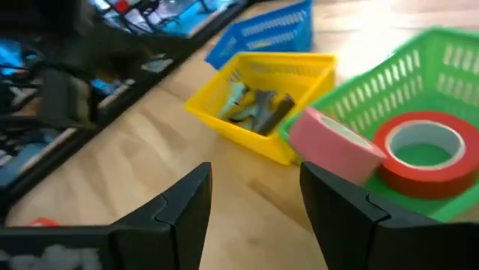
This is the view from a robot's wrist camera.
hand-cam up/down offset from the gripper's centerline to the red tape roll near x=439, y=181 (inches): 0.9 down
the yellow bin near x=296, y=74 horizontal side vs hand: right
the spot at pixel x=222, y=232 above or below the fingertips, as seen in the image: below
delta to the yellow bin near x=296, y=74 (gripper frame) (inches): 2.2 right, then 0.8 up, then 7.3 forward
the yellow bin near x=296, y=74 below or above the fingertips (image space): above
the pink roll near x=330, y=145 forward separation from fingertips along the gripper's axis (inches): 1.8
